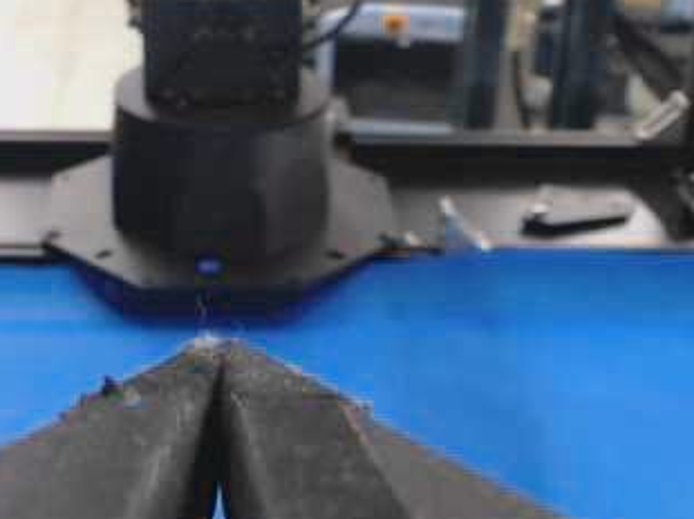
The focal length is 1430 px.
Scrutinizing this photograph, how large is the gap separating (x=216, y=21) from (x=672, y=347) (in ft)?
1.004

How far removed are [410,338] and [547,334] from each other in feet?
0.249

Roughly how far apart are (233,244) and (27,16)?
325.8 cm

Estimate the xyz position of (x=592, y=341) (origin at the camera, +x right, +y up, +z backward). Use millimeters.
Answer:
(134, -45, -796)

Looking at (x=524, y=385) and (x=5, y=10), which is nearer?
(x=524, y=385)

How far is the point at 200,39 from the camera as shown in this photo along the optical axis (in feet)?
2.590

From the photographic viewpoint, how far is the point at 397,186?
0.974 m

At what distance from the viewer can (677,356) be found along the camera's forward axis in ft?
2.579

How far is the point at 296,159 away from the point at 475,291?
0.425 feet

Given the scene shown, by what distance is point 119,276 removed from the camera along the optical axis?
0.798 m

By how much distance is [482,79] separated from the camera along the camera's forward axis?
1.513m

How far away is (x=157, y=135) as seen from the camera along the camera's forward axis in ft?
2.607

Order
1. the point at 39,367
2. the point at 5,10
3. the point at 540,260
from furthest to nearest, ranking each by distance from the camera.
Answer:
the point at 5,10, the point at 540,260, the point at 39,367

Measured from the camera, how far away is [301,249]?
0.838 metres

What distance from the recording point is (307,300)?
817 millimetres

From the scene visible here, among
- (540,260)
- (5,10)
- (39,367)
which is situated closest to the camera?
(39,367)

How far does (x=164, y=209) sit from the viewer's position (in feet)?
2.675

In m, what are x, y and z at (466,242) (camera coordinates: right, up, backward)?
(0.073, 0.010, -0.892)

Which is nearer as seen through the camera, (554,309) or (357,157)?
(554,309)

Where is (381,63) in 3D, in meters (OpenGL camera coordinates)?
(0.045, 0.259, -1.912)

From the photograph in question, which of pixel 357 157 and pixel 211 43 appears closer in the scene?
pixel 211 43

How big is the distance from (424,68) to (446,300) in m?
1.123

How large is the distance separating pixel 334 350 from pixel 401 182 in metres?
0.238
